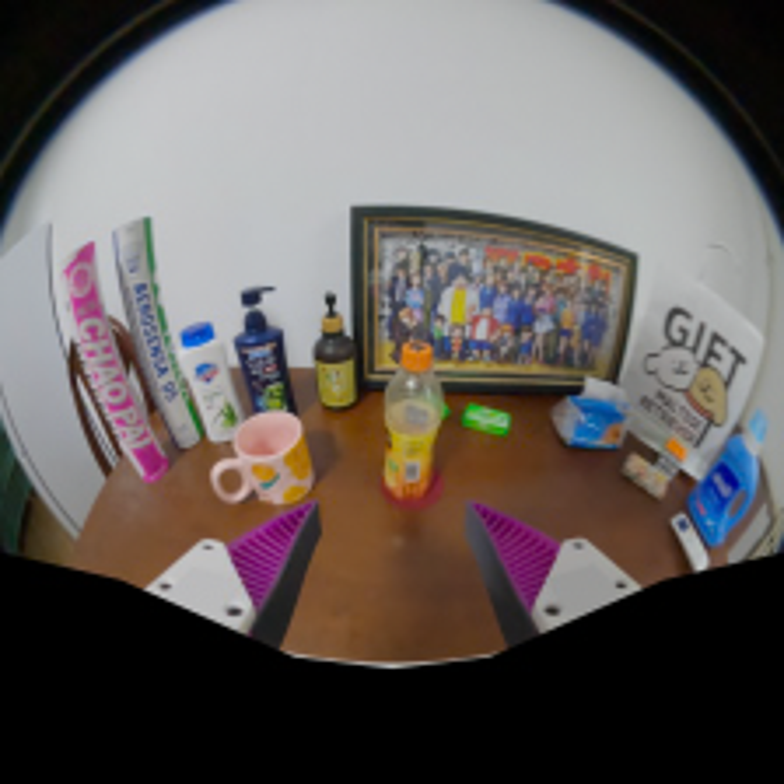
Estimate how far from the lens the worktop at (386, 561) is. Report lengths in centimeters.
32.1 cm

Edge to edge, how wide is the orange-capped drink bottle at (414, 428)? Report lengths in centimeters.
5.6 cm

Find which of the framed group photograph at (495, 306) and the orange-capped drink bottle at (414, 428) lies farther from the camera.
the framed group photograph

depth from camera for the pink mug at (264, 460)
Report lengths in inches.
12.9 in

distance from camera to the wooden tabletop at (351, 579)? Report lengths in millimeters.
300 mm

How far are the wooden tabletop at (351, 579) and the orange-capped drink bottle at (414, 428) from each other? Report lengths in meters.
0.191 m

